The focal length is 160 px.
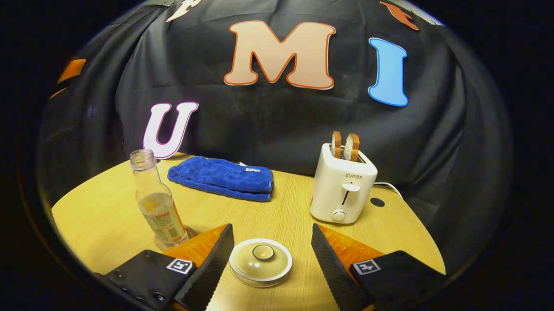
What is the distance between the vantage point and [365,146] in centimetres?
51.8

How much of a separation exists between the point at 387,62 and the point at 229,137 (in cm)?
72.7

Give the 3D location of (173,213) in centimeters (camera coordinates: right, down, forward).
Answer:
(-15.7, 9.8, 18.9)

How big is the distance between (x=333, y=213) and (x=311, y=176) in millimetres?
294

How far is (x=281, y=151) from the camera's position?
23.97 inches

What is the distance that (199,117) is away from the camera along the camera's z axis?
61.1cm

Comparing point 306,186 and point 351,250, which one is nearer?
point 351,250

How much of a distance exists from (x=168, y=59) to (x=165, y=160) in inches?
22.88

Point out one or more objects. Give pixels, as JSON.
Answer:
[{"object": "wooden table", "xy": [107, 210]}]

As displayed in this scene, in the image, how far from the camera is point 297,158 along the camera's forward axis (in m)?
0.604

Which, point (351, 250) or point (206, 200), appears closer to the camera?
point (351, 250)

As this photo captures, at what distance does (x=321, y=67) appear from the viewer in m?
0.464

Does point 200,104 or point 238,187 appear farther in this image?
point 200,104

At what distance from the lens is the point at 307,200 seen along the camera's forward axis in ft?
1.448

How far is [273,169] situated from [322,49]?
1.860ft

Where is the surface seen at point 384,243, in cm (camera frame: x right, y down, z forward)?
(25.4, 23.0, 25.4)

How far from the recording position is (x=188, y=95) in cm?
57.7

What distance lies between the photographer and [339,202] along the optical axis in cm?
31.2
